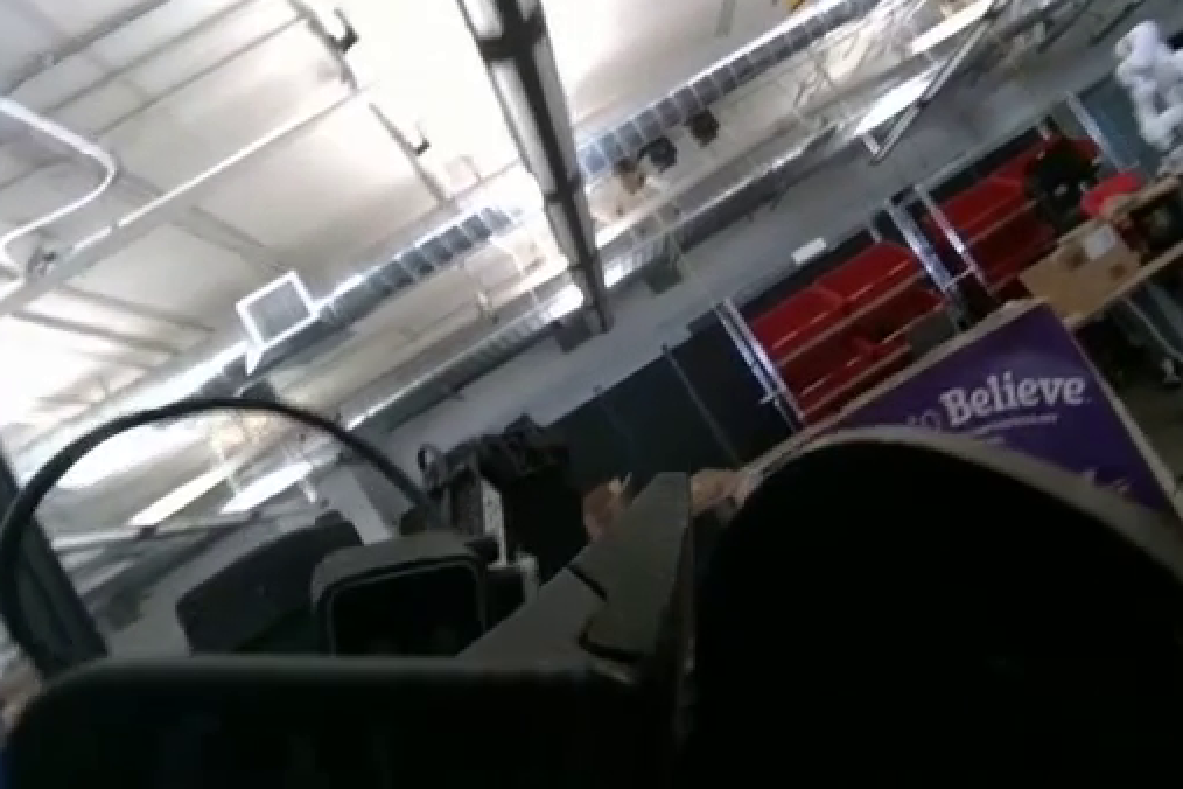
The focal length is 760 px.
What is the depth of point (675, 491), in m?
0.098
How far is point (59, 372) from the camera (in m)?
3.312
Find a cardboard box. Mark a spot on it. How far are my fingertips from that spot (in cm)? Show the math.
Where the fingertips would meet: pixel (728, 502), depth ≈ 10.9 cm
Cardboard box: pixel (1074, 278), depth ≈ 296.9 cm
Forward = object depth - fingertip depth = 296.9 - 10.9 = 286.0 cm
Right of the fingertips ≈ 164.5 cm
Down from the fingertips ≈ -39.3 cm
Total distance = sqrt(forward^2 + right^2 + down^2) = sqrt(286.0^2 + 164.5^2 + (-39.3)^2) = 332.3 cm
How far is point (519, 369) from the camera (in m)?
4.912
